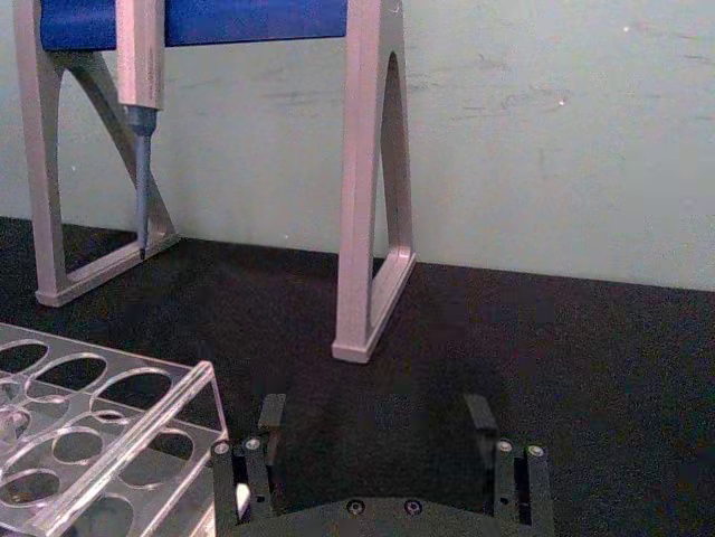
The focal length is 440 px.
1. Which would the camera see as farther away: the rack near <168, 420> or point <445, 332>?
Point <445, 332>
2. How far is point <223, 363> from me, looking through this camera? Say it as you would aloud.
Thirty-one centimetres
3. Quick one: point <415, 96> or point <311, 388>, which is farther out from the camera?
Point <415, 96>
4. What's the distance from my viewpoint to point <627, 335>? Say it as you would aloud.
Thirty-two centimetres
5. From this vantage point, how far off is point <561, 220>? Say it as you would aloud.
Thirty-nine centimetres
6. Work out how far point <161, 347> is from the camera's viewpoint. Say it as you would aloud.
Thirty-three centimetres
